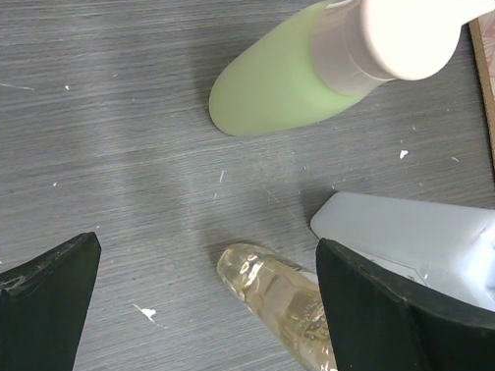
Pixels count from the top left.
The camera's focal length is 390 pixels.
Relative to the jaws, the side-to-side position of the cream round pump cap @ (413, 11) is 0.081 m to the right.
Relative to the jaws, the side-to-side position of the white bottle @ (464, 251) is 0.135 m to the right.
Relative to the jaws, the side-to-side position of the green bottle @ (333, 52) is 0.056 m to the right.
